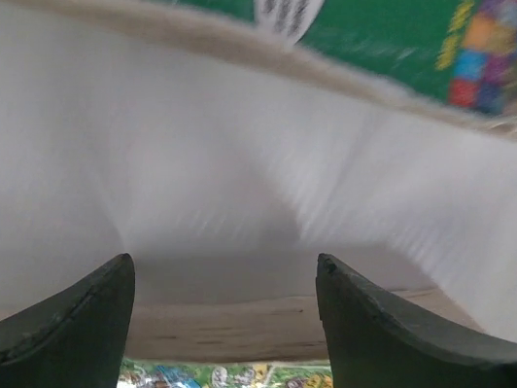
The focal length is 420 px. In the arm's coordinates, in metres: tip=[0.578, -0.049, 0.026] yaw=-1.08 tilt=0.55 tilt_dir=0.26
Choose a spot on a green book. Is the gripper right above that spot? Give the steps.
Green book: pixel (417, 26)
Where the gripper would land: (224, 261)
Gap right in the picture ≈ 0.045 m
Gap up in the picture ≈ 0.075 m
Picture right, in the arm's axes = (cos(yaw), sin(yaw)) = (cos(-1.08), sin(-1.08)) = (0.471, -0.882)
Picture up, in the arm's axes = (-sin(yaw), cos(yaw)) = (0.882, 0.471)
Move = gap right * picture right + gap up * picture up = 0.045 * (0.471, -0.882) + 0.075 * (0.882, 0.471) = (0.087, -0.004) m
Goal = tip + move = (0.578, -0.049) + (0.087, -0.004) = (0.665, -0.053) m
Distance to move = sqrt(0.087^2 + (-0.004)^2) = 0.087 m
Lined up (within 0.02 m)? 0.087 >= 0.02, so no
